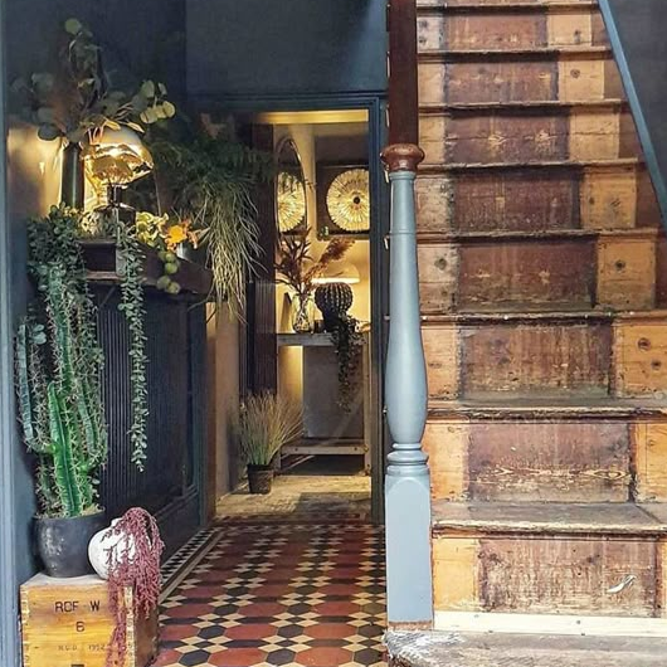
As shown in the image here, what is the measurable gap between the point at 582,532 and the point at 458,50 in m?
1.94

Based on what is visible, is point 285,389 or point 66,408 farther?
point 285,389

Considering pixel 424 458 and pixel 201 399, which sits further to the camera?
pixel 201 399

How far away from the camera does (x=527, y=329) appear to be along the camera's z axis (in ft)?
8.15

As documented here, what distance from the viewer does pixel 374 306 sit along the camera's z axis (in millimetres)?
4556

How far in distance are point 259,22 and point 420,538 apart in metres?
3.34

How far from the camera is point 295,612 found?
3.25 meters

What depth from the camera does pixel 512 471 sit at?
2.26 meters

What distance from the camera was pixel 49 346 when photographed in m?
2.74

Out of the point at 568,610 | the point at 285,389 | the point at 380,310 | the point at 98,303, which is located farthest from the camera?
the point at 285,389

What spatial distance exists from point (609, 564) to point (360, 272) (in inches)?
261

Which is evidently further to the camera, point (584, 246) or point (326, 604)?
point (326, 604)

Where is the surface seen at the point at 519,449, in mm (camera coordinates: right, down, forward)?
(459, 288, 2250)

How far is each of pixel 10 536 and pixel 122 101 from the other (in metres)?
1.42

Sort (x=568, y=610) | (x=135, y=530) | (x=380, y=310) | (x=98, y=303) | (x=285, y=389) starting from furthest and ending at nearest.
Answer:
(x=285, y=389)
(x=380, y=310)
(x=98, y=303)
(x=135, y=530)
(x=568, y=610)

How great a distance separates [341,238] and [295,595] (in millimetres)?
4841

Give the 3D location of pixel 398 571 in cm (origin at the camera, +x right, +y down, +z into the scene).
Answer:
(14, 52, 201)

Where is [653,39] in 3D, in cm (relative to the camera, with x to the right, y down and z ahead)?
(90, -83, 257)

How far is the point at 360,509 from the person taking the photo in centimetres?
523

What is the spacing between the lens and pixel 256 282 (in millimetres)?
6385

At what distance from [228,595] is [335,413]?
14.4 ft

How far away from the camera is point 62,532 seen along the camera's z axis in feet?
8.66

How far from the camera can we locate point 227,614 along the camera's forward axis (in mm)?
3244
